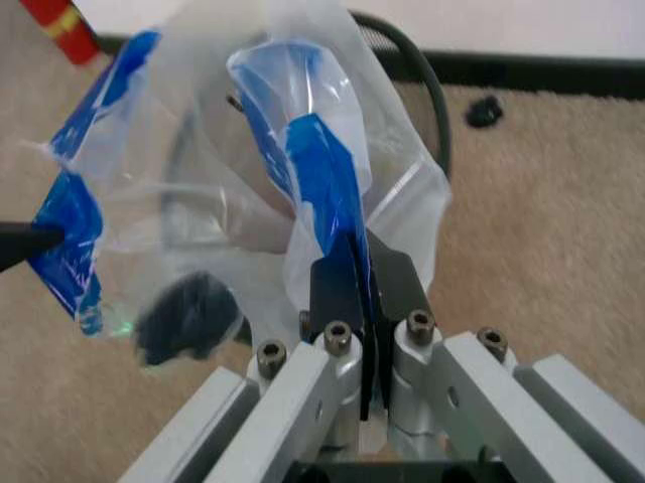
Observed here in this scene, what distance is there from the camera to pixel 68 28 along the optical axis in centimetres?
83.7

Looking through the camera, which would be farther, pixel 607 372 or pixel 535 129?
pixel 535 129

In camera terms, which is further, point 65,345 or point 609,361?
point 65,345

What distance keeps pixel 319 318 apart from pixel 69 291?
0.628ft

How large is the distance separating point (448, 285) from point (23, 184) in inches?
37.57

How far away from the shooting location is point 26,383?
0.569 m

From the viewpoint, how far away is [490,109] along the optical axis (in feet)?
1.725

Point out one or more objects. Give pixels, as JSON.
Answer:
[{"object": "bag", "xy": [313, 162]}]

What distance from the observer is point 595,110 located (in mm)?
483

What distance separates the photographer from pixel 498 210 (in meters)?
0.472

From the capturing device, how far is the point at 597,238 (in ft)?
1.390

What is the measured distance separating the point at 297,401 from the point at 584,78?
0.606 metres

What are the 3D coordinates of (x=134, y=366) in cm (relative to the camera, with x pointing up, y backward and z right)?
(-15.1, -52.8, -30.1)

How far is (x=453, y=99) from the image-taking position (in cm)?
55.4

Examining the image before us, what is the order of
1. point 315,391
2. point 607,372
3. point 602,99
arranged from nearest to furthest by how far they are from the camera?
point 315,391
point 607,372
point 602,99

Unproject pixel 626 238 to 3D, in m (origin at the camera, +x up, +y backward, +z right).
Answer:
(0.004, -0.415, 0.394)

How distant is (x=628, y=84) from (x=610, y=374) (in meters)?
0.315

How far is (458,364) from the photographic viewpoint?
0.240 ft
